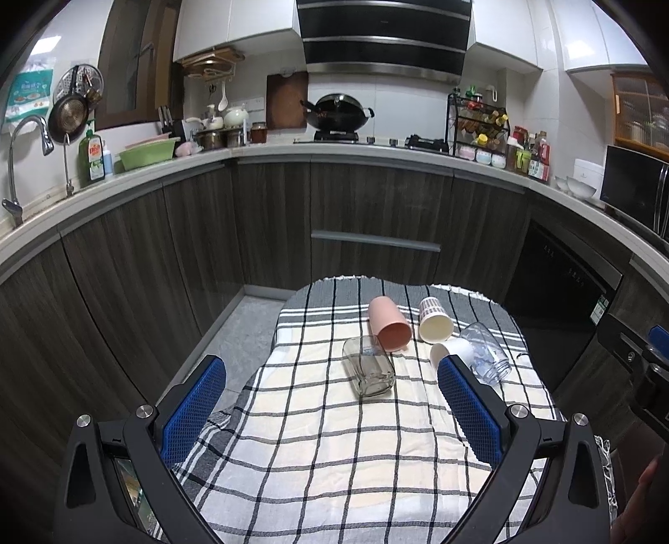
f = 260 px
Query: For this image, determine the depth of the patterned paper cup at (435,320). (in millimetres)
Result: The z-distance from the camera to the patterned paper cup at (435,320) is 482 mm.
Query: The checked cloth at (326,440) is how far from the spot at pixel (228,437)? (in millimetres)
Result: The distance from the spot at pixel (228,437) to the checked cloth at (326,440) is 148 mm.
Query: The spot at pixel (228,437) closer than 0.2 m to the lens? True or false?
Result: False.
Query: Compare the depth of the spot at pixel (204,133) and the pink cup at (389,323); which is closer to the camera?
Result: In this photo, of the spot at pixel (204,133) and the pink cup at (389,323), the one closer to the camera is the pink cup at (389,323).
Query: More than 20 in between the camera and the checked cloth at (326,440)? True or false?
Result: False.
